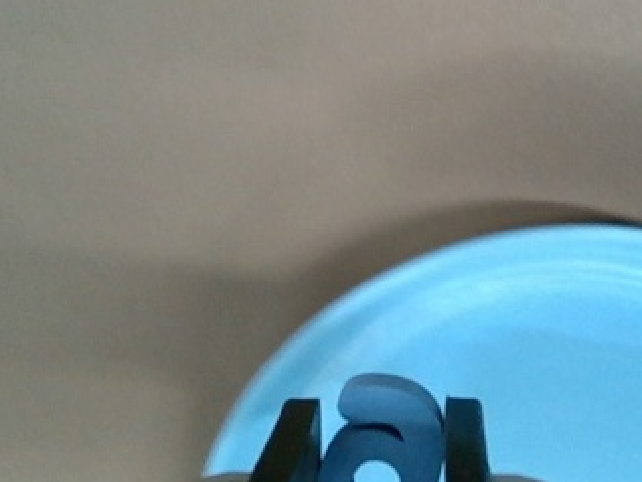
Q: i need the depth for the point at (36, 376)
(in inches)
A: 9.2 in
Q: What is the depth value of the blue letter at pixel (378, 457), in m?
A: 0.156 m
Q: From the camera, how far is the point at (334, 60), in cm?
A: 19.2 cm
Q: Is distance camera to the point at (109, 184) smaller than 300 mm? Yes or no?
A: yes
